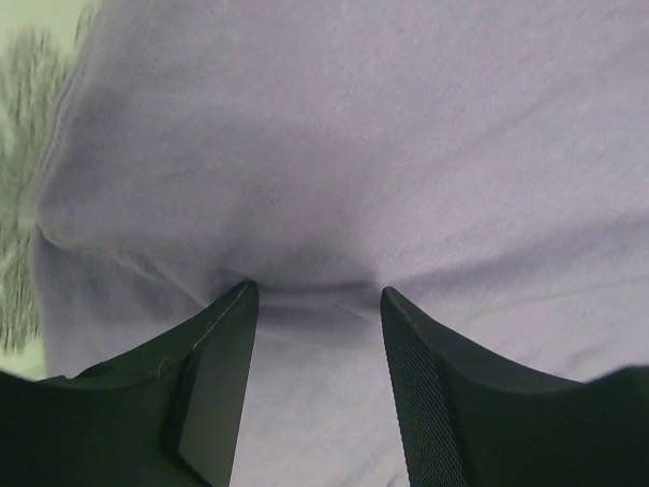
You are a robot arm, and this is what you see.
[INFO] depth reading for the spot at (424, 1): 11.3 cm
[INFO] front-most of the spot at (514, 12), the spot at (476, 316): The spot at (514, 12)
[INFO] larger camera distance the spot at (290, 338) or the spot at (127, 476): The spot at (290, 338)
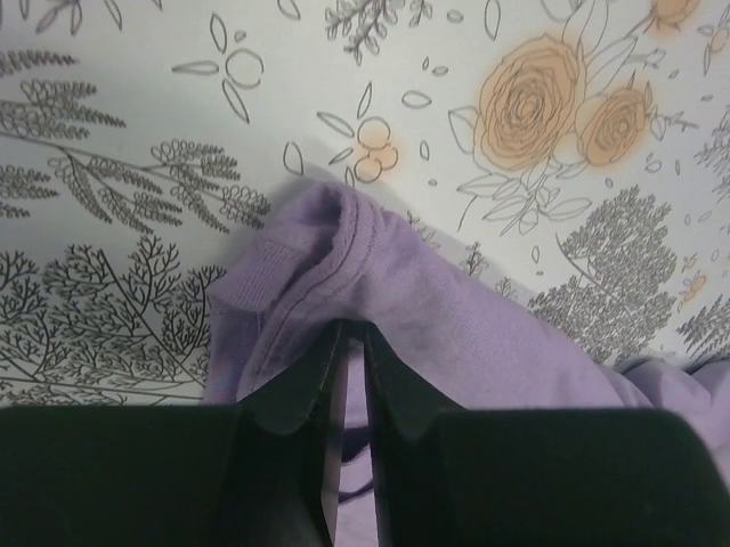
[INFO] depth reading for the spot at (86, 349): 12.1 cm
